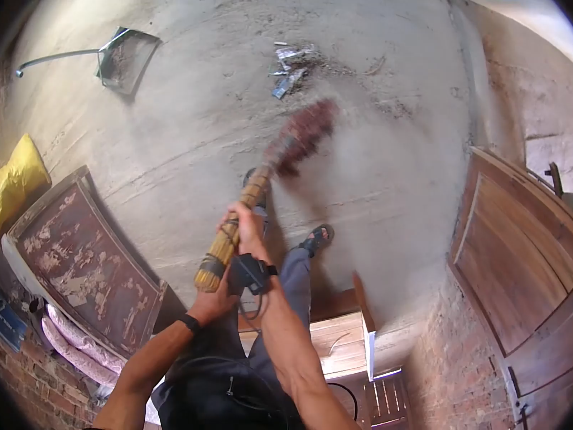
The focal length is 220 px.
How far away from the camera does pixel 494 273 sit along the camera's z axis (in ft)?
2.30

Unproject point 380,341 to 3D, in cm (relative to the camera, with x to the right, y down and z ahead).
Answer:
(99.1, 135.9, 191.8)

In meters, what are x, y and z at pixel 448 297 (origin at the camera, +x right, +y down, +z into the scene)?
(1.242, 0.631, 1.265)

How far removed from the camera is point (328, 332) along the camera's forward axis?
3.708 feet

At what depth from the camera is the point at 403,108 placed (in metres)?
0.74

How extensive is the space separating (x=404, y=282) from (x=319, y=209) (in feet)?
3.08

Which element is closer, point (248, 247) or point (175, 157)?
point (248, 247)

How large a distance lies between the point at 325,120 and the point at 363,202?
454mm

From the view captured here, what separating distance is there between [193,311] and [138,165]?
79.9cm

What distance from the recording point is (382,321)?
5.446 feet

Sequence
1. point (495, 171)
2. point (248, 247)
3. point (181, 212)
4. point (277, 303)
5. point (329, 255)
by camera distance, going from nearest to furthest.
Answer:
1. point (277, 303)
2. point (248, 247)
3. point (495, 171)
4. point (181, 212)
5. point (329, 255)

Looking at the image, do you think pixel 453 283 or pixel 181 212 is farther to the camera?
pixel 453 283

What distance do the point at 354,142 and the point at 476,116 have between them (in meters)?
0.68

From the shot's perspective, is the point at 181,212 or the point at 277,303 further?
the point at 181,212

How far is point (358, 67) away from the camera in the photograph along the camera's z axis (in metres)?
0.67

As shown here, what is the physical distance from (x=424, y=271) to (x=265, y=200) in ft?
4.07

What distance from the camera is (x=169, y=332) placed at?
36.2cm

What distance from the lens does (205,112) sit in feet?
2.48

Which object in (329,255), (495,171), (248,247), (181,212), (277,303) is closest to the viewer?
(277,303)

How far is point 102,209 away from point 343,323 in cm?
149.9

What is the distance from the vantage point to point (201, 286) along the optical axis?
13.25 inches

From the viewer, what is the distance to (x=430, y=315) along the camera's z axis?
1.65 metres

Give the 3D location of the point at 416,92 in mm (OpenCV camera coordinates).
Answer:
(538, -516, 696)
